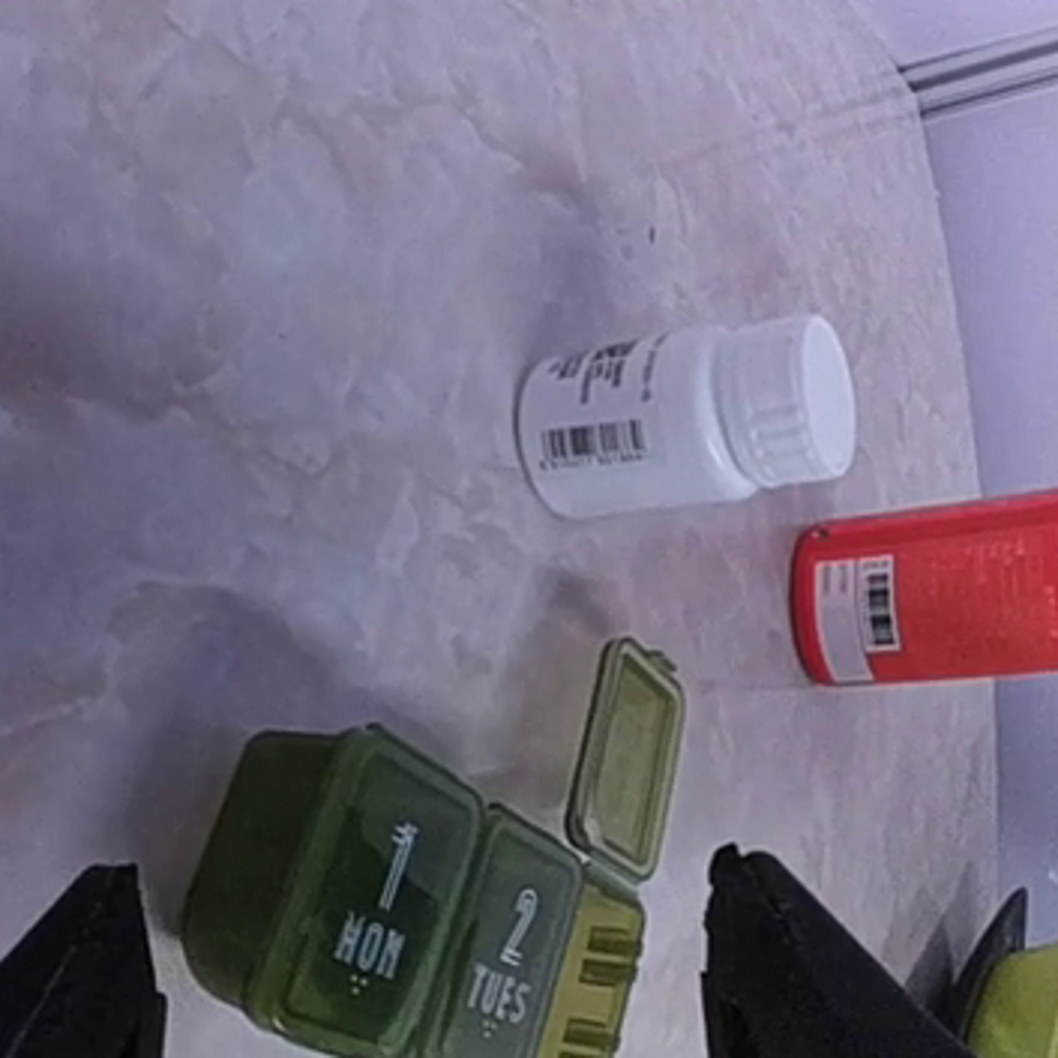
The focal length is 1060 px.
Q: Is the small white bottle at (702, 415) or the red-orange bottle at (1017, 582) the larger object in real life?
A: red-orange bottle
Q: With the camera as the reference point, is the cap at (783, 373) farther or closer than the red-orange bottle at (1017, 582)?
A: closer
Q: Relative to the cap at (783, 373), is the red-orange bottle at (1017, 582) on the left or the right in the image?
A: right
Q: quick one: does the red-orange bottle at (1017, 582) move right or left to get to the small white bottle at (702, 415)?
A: left
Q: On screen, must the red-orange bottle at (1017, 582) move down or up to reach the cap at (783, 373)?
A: up
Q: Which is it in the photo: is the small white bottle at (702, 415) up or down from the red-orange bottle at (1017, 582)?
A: up
